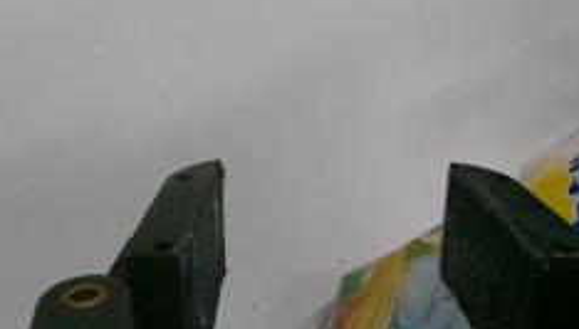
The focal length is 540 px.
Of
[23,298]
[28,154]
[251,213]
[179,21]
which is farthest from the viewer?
[179,21]

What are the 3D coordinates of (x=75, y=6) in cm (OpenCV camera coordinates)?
(-9.6, -7.1, 24.1)

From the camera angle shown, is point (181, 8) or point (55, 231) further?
point (181, 8)

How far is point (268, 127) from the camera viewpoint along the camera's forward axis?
0.831ft

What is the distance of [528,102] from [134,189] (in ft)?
0.908

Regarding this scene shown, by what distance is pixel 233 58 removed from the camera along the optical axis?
10.50 inches

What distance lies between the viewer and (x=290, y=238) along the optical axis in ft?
0.741

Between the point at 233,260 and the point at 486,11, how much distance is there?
29.6 centimetres

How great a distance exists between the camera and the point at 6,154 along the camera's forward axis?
7.56 inches

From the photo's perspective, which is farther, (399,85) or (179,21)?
(399,85)

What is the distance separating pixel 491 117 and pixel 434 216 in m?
0.102

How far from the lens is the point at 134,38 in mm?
247

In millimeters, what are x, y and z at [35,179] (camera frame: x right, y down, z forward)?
(-92, 5, 192)

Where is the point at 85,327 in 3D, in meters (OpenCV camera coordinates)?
(-0.025, 0.020, 0.064)

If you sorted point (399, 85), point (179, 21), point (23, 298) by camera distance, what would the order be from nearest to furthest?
point (23, 298) < point (179, 21) < point (399, 85)

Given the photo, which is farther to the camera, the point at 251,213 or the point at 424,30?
the point at 424,30

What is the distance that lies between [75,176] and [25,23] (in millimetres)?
76

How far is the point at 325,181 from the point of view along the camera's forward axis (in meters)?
0.252

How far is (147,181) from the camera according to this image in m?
0.211

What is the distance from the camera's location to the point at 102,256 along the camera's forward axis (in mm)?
187

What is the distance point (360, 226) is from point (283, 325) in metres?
0.065

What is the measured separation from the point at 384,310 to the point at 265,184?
0.095 m

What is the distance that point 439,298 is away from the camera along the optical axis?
0.141 metres
